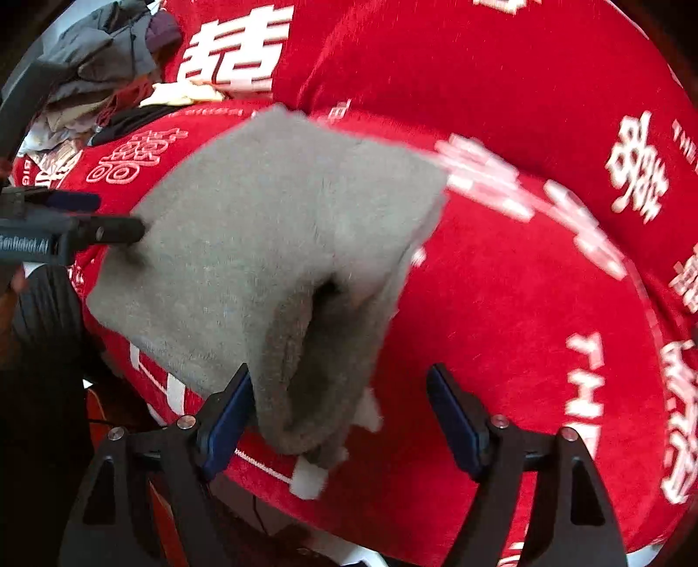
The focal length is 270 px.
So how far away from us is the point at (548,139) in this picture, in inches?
Approximately 11.0 inches.

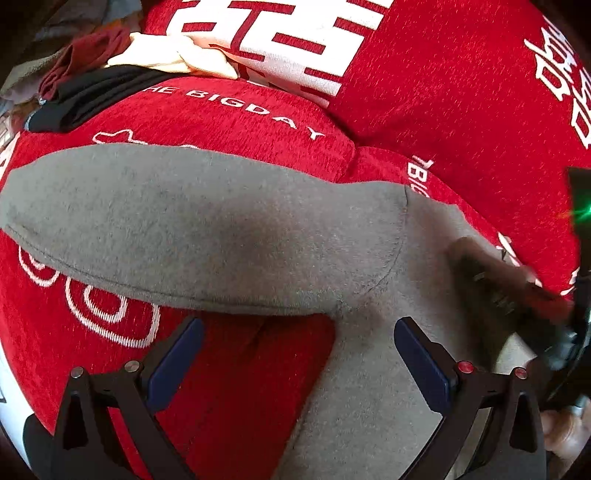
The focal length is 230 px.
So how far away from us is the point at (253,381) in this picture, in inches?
Approximately 4.7 inches.

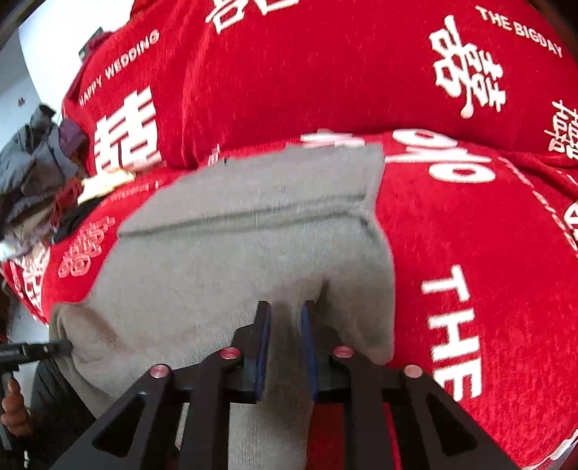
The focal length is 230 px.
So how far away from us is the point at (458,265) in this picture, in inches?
Approximately 6.2 inches.

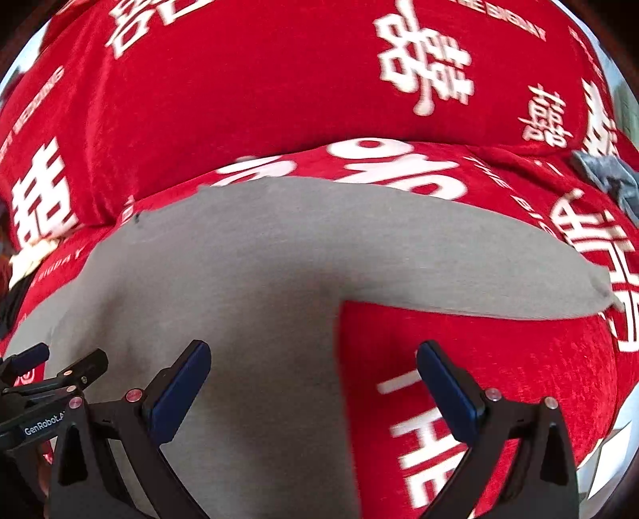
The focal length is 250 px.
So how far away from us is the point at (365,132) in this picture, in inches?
Approximately 13.3 inches.

